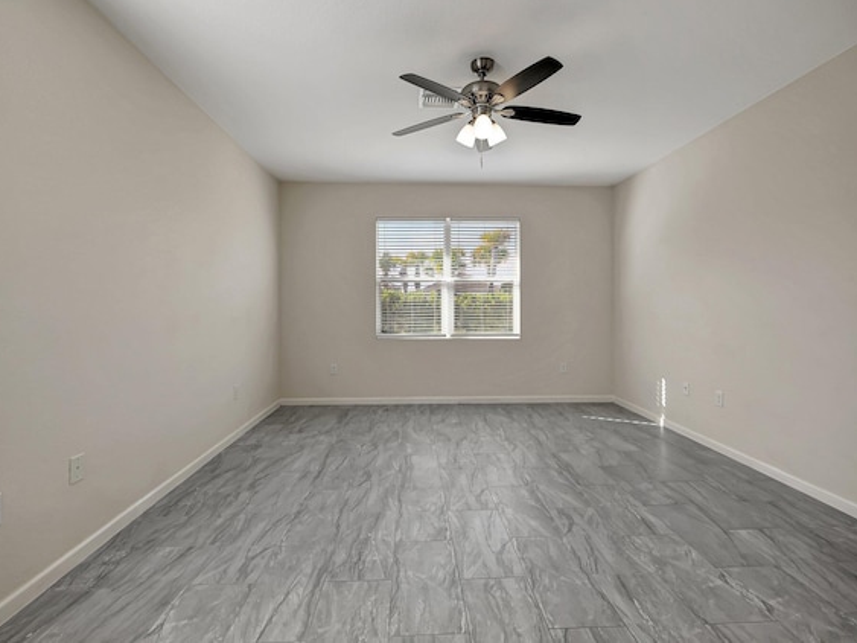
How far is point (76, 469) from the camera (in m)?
2.053
